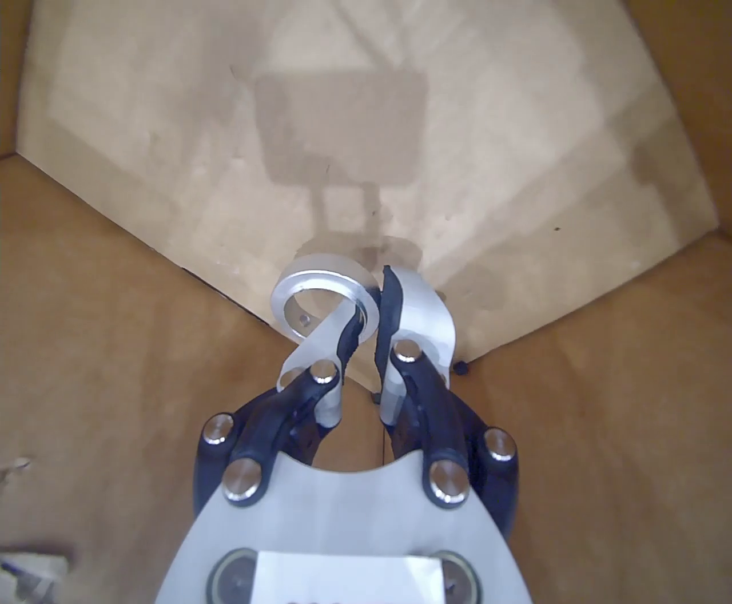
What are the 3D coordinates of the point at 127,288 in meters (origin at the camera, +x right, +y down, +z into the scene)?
(-0.121, 0.001, 0.142)

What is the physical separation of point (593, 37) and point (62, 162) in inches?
9.40

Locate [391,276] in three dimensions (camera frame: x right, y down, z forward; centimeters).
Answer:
(1.5, -0.5, 11.5)

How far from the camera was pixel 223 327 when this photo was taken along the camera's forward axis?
0.17 metres

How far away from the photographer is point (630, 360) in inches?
4.90

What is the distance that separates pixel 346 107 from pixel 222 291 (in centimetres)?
12.7

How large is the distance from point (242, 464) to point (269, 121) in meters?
0.12

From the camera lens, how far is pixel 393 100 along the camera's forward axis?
0.10 meters

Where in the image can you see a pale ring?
(323, 304)

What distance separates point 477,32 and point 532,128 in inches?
1.57

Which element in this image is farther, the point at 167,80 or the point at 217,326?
the point at 217,326

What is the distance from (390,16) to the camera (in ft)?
0.28

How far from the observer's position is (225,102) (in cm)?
10.5

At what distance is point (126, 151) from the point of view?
12.2 cm

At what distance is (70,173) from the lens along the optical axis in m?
0.13

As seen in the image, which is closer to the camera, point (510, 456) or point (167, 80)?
point (510, 456)

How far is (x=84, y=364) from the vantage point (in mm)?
116
